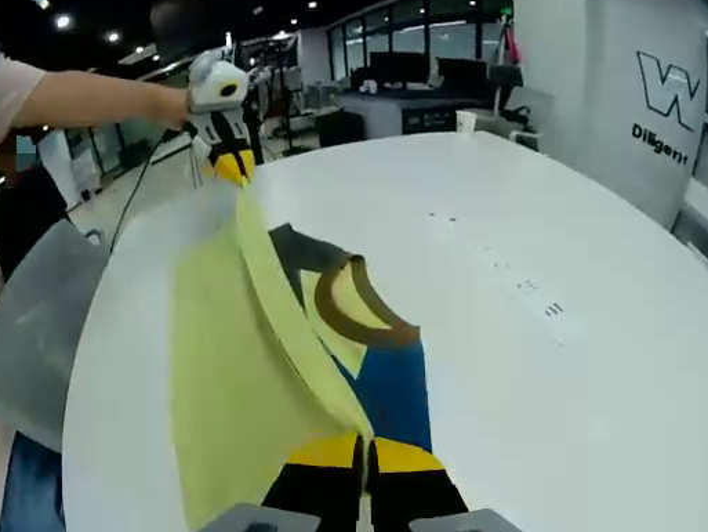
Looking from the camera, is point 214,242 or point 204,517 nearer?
point 204,517

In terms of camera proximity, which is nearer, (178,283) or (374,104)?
(178,283)

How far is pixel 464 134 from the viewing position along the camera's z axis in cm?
86.5

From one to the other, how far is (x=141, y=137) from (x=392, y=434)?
7372 millimetres

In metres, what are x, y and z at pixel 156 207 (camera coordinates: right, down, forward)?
(-0.514, -0.169, 0.631)

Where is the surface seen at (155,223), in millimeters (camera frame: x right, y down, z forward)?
(-449, -112, 549)

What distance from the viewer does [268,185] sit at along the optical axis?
1.945ft

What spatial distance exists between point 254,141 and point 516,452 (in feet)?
3.507

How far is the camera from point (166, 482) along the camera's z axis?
6.00 inches

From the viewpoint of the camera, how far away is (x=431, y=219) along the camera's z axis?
16.60 inches

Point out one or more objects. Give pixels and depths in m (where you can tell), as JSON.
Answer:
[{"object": "collar band", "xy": [352, 311]}, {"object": "chair", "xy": [28, 330]}, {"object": "yellow fabric", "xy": [229, 358], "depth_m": 0.246}]

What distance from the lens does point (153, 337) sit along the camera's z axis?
282mm

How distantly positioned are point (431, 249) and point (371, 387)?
205 mm

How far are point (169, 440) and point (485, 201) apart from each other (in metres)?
0.550

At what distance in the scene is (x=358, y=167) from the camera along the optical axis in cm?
62.2

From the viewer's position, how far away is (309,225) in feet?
1.415

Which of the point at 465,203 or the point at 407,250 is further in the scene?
the point at 465,203

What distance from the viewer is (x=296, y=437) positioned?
0.593ft
